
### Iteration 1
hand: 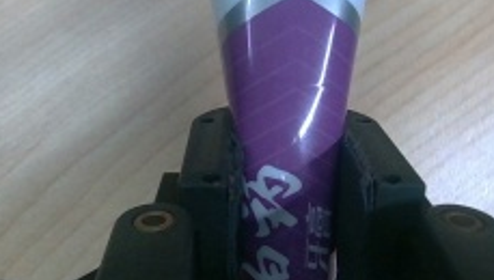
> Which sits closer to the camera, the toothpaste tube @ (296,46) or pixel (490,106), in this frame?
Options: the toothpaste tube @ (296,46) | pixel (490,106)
the toothpaste tube @ (296,46)
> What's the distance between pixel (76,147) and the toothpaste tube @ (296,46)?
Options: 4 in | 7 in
4 in
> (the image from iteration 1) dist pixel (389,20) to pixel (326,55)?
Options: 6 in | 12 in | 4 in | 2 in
4 in

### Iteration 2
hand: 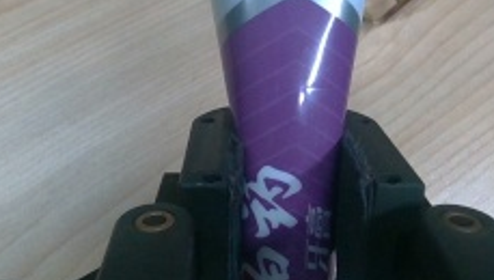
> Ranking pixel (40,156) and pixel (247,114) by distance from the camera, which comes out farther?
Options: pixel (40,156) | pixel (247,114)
pixel (40,156)
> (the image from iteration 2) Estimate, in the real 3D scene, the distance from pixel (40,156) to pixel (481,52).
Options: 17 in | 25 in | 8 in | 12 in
8 in

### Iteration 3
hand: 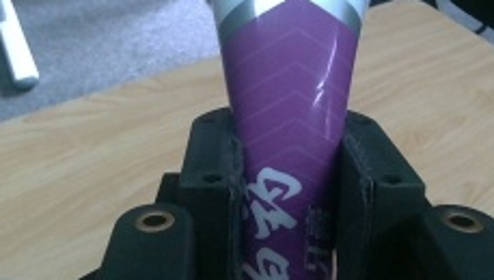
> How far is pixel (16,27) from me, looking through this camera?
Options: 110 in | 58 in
58 in
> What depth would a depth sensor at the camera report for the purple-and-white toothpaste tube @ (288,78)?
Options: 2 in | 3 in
3 in
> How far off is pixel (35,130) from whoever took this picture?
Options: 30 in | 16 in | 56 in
16 in
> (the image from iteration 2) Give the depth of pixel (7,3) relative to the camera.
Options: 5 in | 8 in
8 in
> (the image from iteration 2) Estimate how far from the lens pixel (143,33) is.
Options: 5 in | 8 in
8 in
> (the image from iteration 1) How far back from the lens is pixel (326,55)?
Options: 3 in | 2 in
3 in
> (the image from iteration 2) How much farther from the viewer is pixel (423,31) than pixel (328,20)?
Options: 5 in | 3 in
5 in
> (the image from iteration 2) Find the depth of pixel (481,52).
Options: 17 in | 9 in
9 in
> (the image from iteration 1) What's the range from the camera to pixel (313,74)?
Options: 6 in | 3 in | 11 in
3 in
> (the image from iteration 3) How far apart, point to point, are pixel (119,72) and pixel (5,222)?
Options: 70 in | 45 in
45 in
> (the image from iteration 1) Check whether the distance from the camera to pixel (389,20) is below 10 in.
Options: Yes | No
Yes
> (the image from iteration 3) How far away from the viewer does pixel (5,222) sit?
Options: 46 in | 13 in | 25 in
13 in
